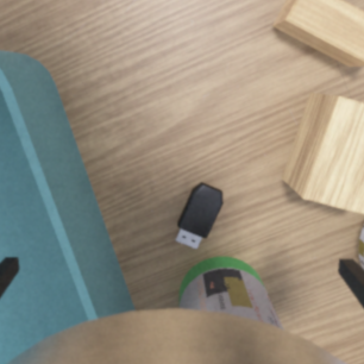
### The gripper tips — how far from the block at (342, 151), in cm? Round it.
12 centimeters

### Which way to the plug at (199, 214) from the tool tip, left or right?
right

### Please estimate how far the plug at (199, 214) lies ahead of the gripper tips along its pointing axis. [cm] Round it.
11 centimeters

